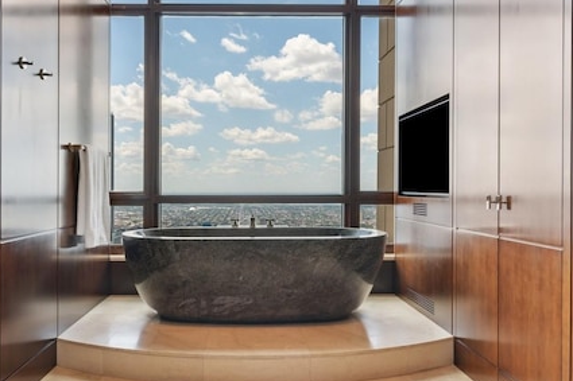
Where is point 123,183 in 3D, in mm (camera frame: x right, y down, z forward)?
(-1345, -56, 5035)

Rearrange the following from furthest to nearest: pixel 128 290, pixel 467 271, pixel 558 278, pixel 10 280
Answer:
pixel 128 290 > pixel 467 271 > pixel 10 280 > pixel 558 278

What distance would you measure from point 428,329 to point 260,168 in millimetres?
2049

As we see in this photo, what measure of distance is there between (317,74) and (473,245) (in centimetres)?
246

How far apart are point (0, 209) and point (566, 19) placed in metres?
2.43

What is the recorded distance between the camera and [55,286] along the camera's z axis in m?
3.44

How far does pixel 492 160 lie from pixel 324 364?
51.6 inches

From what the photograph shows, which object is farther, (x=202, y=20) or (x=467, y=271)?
(x=202, y=20)

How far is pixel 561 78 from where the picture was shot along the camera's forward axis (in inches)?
92.7

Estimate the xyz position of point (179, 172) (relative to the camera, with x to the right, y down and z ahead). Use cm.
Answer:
(-89, -15, 510)

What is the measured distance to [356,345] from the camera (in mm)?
3342

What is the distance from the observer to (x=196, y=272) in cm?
363

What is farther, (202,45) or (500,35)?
(202,45)

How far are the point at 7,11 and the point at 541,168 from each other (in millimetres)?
2412

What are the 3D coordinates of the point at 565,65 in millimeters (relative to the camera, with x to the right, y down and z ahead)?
(1019, -459, 2322)

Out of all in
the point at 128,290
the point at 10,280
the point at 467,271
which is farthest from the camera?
the point at 128,290

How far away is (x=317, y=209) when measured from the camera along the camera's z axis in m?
5.16

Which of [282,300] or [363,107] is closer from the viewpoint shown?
[282,300]

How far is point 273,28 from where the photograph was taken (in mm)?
5223

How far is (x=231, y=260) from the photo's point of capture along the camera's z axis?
11.9 feet

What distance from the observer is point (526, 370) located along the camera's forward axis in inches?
103

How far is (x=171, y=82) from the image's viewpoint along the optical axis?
5123 millimetres

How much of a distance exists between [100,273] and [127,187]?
818 mm
